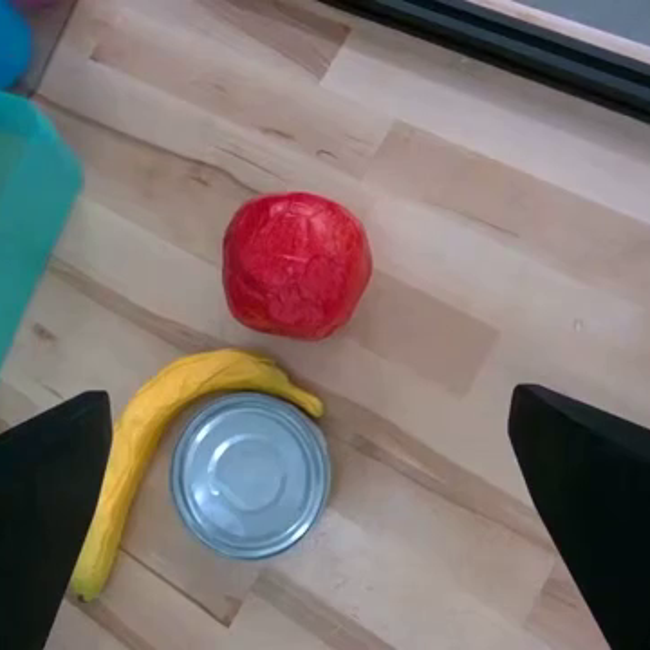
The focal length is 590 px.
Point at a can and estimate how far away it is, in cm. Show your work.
Pixel: (250, 472)
Edge pixels: (250, 392), (250, 558)
Size in pixels = 558 - 392 = 166 px
True size ~ 8.5 cm
Distance from the camera = focal length * true size / size in pixels = 590 * 8.5 / 166 = 30.2 cm
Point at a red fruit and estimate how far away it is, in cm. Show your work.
Pixel: (298, 259)
Edge pixels: (224, 265), (371, 265)
Size in pixels = 371 - 224 = 147 px
True size ~ 7.2 cm
Distance from the camera = focal length * true size / size in pixels = 590 * 7.2 / 147 = 28.9 cm
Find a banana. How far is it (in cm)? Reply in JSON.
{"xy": [213, 371], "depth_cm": 32.3}
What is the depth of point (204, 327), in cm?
36.1
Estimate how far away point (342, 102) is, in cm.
36.5
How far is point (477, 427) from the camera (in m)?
0.316
